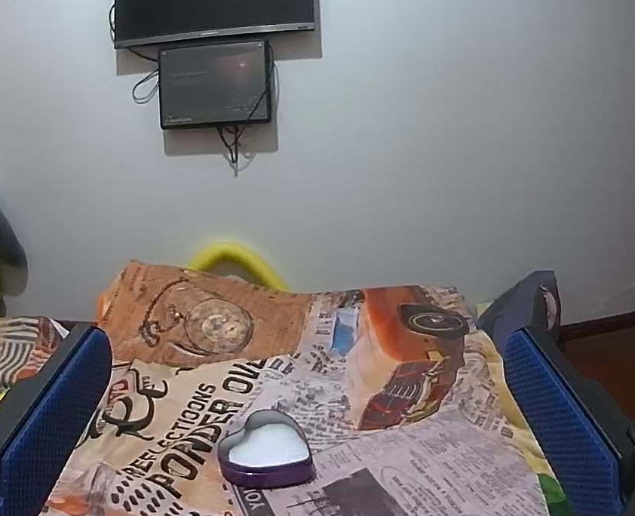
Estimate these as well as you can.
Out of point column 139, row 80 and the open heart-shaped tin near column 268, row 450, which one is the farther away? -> Point column 139, row 80 is the more distant one.
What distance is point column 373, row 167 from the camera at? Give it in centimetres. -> The camera is 163.2cm from point column 373, row 167.
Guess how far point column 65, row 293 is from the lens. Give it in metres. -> It's 1.738m away.
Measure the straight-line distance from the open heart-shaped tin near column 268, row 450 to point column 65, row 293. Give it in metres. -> Approximately 1.593m.
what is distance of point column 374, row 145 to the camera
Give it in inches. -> 63.4in, roughly.
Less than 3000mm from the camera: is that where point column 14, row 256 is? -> Yes.
